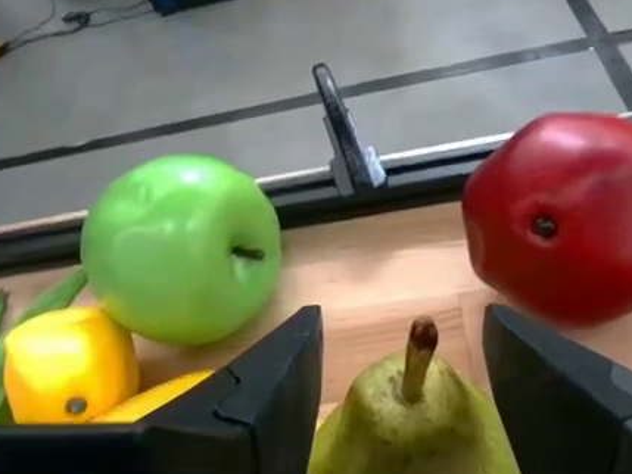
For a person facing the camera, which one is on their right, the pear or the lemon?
The lemon
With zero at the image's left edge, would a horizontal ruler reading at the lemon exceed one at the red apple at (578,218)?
No
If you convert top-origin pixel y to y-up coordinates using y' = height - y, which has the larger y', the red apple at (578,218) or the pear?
The red apple
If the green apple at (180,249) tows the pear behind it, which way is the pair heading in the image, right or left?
Left
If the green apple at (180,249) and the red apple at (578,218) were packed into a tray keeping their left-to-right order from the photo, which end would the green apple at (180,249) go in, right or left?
Left
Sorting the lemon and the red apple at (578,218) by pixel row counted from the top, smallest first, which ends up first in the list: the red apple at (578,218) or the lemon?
The red apple
